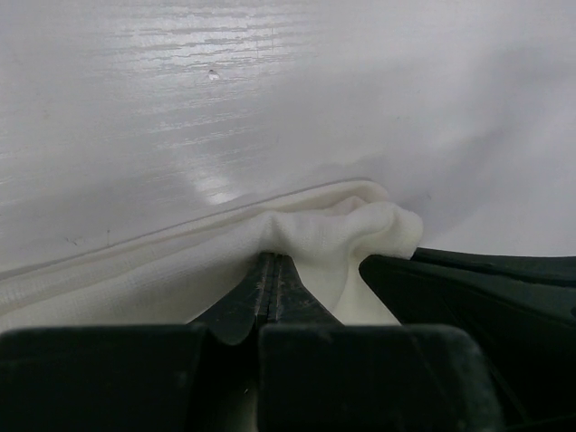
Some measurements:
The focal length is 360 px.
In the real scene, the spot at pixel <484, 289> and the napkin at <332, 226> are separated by 6.0cm, point to point.
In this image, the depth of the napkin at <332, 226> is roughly 14.8cm.
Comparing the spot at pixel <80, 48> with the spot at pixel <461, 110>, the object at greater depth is the spot at pixel <461, 110>.
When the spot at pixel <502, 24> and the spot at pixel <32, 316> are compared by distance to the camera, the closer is the spot at pixel <32, 316>.
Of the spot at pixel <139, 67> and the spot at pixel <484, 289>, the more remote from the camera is the spot at pixel <484, 289>.
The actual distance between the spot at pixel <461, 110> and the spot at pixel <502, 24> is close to 4.6cm.
